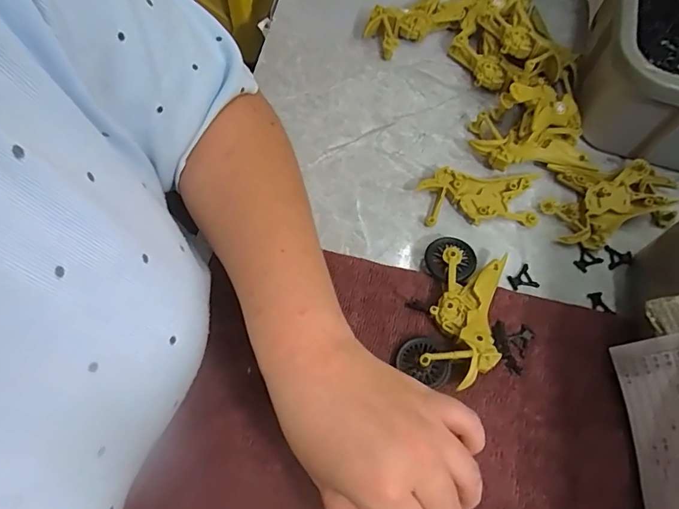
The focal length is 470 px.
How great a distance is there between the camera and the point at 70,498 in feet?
0.717

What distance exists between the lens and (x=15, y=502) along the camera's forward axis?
0.650ft

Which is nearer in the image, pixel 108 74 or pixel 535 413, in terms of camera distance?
pixel 108 74

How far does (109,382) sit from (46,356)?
3.4 centimetres

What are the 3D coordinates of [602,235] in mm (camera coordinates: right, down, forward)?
(213, -16, 380)

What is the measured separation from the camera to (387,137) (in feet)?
1.391

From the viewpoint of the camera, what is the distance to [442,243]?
366mm

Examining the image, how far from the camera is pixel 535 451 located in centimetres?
31.3

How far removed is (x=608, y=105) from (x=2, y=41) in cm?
42.8

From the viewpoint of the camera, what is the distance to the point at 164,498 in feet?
0.952

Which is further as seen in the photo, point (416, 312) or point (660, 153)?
point (660, 153)

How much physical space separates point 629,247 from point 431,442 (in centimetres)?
26.0

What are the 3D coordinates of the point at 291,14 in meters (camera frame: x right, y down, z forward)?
(-0.049, -0.248, 0.489)

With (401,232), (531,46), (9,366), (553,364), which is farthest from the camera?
(531,46)

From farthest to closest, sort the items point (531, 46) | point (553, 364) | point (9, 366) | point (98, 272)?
point (531, 46)
point (553, 364)
point (98, 272)
point (9, 366)

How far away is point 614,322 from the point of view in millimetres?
348

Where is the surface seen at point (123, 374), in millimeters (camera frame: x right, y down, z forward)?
(-105, 59, 232)

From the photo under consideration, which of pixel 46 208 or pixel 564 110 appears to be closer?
pixel 46 208

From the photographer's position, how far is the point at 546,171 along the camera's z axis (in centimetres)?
40.7

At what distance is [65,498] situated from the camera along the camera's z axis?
0.711ft

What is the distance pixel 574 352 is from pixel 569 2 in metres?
0.407

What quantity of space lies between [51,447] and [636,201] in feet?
1.408

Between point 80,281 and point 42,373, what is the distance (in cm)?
4.1
